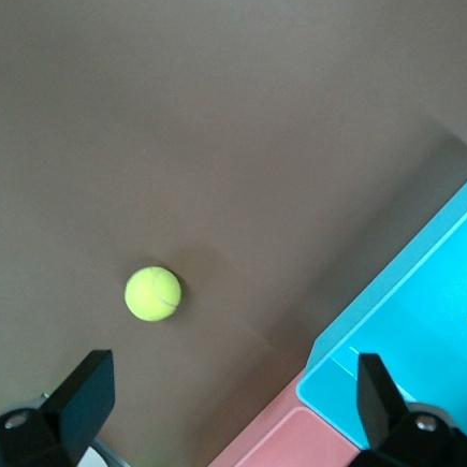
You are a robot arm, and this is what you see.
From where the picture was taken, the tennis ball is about 49 cm away.
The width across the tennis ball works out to 7 cm.
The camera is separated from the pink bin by 54 cm.
